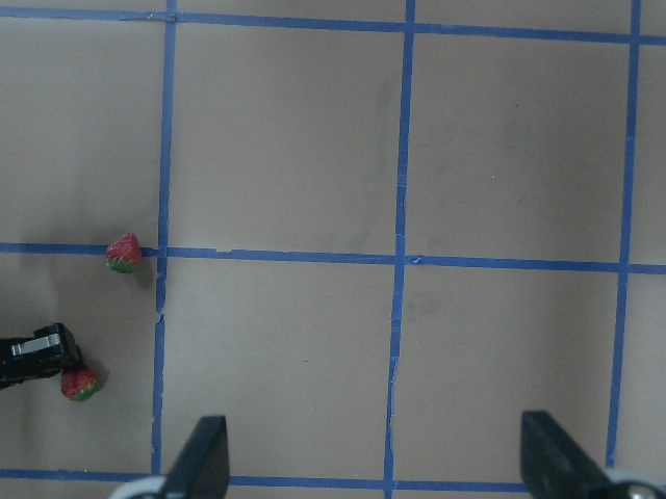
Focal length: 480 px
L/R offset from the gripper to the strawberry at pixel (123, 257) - 22.1 centimetres left
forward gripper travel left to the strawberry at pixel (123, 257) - 31.2 centimetres
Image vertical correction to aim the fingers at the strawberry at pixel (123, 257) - up
